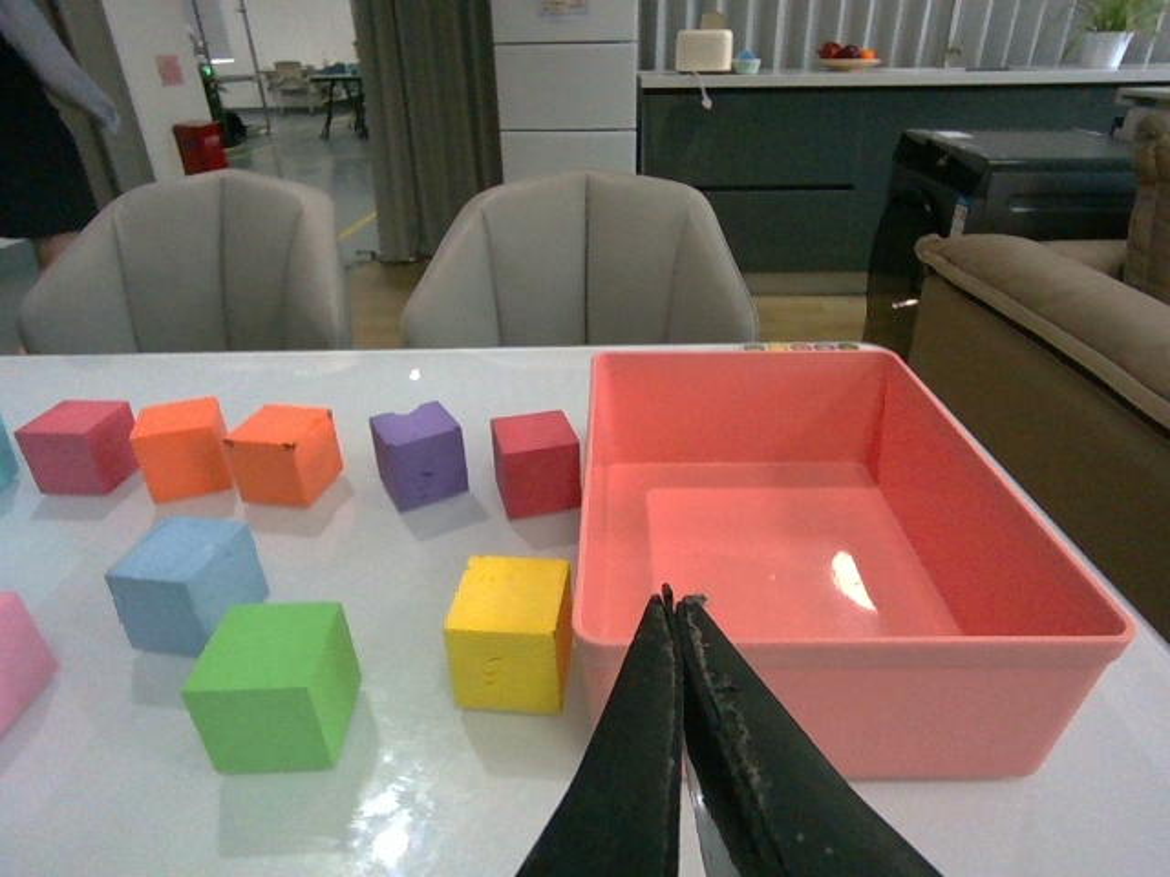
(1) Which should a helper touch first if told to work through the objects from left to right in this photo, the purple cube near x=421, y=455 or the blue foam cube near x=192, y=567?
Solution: The blue foam cube
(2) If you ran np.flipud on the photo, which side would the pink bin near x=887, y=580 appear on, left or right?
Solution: Right
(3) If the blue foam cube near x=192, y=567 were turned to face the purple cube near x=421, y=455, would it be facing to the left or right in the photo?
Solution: Right
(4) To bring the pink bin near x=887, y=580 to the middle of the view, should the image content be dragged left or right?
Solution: Left
